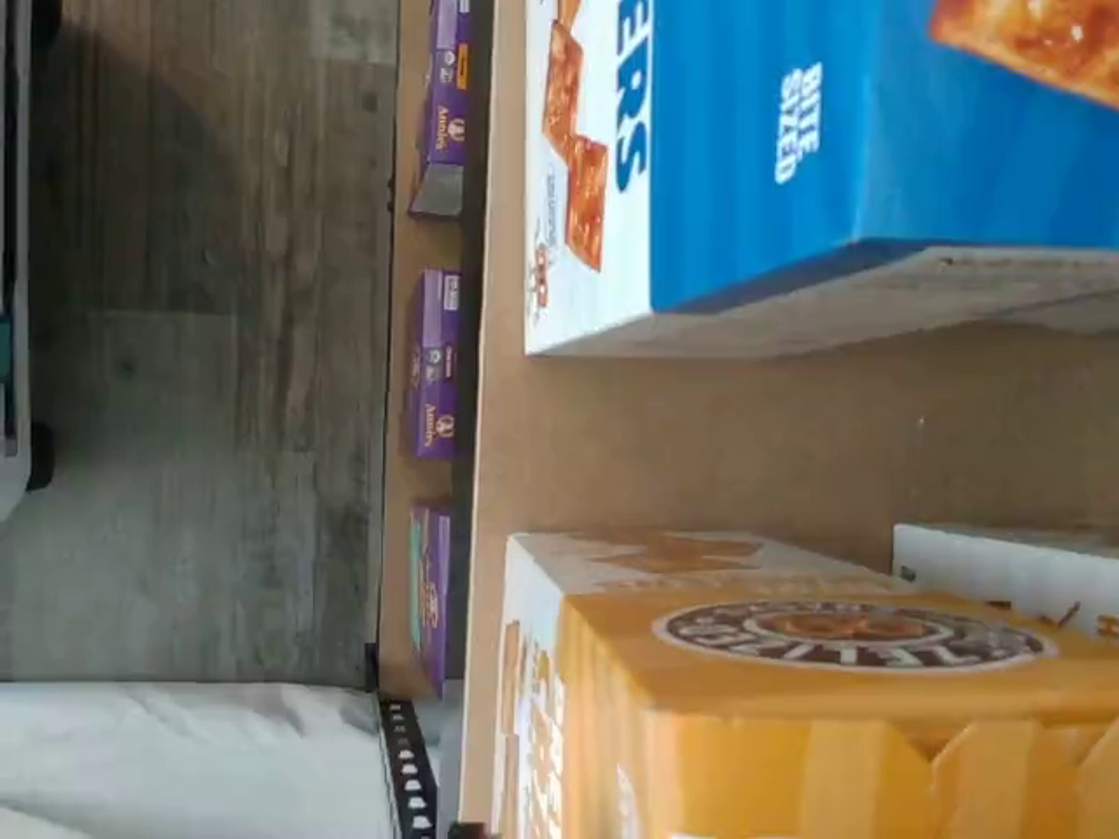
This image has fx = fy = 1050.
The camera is 31.6 centimeters above the shelf.
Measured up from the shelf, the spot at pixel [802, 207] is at 19.6 centimeters.
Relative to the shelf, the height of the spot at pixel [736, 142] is 17.3 centimeters.
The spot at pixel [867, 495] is 0.0 centimeters above the shelf.
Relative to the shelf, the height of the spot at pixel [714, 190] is 16.5 centimeters.
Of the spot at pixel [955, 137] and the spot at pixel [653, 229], the spot at pixel [955, 137] is higher.
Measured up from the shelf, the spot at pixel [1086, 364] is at 0.0 centimeters.
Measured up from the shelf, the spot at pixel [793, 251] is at 19.4 centimeters.
